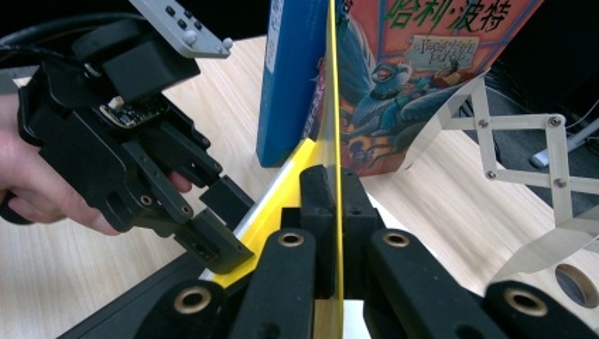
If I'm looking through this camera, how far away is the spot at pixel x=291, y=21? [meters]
0.229 meters.
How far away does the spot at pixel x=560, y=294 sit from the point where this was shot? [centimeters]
33.6 centimeters.
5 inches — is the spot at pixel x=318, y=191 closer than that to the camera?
Yes.
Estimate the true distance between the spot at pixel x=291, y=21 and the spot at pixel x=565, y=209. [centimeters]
30.1 centimeters.
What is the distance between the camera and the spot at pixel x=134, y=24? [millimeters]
136 millimeters.
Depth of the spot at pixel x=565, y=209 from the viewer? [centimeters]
28.6 centimeters.
